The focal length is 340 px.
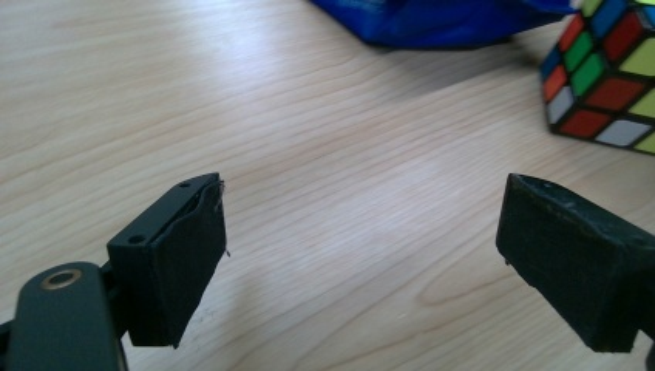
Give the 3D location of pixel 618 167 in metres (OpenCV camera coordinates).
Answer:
(0.139, -0.008, 0.159)

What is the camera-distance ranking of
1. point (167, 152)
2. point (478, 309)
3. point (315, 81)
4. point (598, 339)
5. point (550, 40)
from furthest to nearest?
point (550, 40)
point (315, 81)
point (167, 152)
point (478, 309)
point (598, 339)

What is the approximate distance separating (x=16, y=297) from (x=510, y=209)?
0.514 ft

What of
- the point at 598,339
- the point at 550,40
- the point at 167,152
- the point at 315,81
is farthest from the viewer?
the point at 550,40

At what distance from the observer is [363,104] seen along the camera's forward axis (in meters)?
0.17

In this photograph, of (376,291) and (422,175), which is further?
(422,175)

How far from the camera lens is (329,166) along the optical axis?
150 millimetres

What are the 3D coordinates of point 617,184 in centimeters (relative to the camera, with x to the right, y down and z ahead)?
(13.4, 0.0, 15.3)

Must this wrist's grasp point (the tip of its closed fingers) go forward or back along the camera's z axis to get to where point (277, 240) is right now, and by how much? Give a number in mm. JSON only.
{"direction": "forward", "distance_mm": 18}

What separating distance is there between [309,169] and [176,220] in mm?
82

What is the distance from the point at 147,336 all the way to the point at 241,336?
0.05 meters

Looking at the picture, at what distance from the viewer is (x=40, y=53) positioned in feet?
0.59

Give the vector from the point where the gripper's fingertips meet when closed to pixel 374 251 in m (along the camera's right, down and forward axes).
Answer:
(0.008, 0.023, 0.018)

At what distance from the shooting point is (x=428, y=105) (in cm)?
17.4

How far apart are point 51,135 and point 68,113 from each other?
0.01 metres

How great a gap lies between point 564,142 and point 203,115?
0.587 feet

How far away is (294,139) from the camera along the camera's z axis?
157 mm

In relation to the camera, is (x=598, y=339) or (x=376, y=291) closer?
(x=598, y=339)

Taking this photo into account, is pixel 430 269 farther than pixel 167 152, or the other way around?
pixel 167 152

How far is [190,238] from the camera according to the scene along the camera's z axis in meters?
0.07

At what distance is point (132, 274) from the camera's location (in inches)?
2.47

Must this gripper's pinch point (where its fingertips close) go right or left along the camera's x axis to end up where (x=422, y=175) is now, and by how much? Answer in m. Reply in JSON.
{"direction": "right", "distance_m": 0.033}

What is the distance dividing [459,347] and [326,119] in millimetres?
111

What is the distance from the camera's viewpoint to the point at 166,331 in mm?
67

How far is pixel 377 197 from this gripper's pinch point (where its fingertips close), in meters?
0.03

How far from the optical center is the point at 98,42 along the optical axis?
189 mm

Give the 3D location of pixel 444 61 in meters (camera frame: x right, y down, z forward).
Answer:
(0.069, -0.073, 0.196)
